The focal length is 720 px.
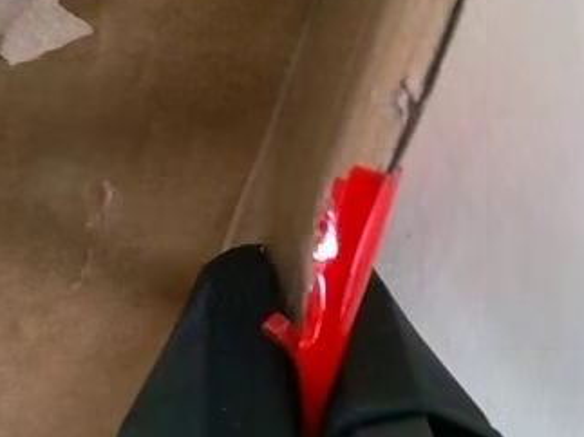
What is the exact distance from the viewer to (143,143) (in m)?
0.087

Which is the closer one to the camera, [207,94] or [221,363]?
[221,363]

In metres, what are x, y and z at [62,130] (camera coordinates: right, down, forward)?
(-0.027, -0.010, 0.080)

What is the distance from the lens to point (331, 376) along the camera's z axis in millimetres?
64

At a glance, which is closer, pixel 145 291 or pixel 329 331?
pixel 329 331

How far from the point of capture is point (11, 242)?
85 mm

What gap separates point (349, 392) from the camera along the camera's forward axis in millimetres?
62

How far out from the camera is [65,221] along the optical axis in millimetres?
87

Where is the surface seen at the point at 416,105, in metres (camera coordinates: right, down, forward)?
(0.012, -0.011, 0.067)

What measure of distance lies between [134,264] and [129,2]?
39 millimetres

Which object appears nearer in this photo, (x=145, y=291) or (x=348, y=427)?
(x=348, y=427)

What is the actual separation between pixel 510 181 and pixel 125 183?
0.195ft

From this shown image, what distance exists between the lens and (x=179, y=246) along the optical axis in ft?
0.331

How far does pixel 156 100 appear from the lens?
8.4cm

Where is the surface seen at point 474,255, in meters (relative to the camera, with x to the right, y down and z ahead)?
(0.029, 0.006, 0.117)

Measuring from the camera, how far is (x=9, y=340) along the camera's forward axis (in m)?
0.095

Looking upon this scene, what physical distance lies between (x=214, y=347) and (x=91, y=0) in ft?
0.124

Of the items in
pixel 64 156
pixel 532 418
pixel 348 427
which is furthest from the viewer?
pixel 532 418

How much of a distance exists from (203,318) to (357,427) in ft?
0.063

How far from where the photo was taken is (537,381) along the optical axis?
11.2cm

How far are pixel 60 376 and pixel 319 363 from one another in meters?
0.058

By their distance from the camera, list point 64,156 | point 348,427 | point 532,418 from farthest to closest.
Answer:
point 532,418
point 64,156
point 348,427

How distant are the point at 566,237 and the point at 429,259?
23mm
